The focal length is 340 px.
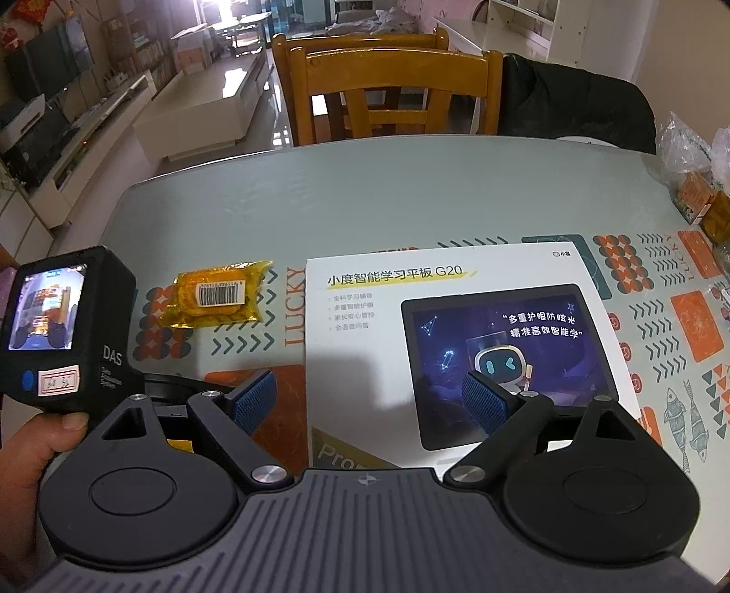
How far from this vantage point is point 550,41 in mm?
851

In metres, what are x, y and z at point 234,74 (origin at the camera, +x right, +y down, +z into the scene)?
(-0.869, -1.415, 1.717)

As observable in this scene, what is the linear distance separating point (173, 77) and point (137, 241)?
3751 millimetres

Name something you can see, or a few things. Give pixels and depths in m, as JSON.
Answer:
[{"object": "box", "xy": [456, 346], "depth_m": 0.227}, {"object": "wooden chair", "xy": [388, 71], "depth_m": 0.534}]

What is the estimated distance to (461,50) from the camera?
1.080 meters

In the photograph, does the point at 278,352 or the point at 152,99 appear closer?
the point at 278,352

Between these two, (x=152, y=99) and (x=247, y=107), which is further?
(x=152, y=99)

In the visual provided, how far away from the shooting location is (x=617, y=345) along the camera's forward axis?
22.1 cm

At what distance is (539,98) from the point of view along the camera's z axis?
0.522 m

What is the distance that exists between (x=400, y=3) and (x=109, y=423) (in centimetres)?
343.8

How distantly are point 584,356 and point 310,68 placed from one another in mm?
610

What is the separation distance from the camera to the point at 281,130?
6.098 ft

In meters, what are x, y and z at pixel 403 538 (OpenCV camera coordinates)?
(0.005, 0.037, 0.042)

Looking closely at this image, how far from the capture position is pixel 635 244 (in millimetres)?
374

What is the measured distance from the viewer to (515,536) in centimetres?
3.9

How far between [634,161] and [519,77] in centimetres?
29.4

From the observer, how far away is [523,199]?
415 mm

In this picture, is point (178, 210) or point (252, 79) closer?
point (178, 210)
